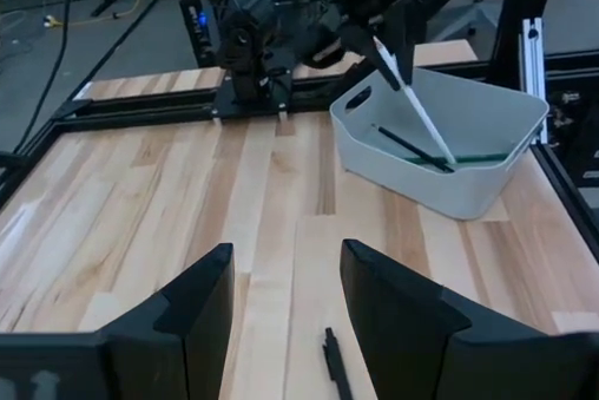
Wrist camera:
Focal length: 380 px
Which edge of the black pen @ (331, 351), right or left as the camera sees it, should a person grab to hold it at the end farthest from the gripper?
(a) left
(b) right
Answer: b
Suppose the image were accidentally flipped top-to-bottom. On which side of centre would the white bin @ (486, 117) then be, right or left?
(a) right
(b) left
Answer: a
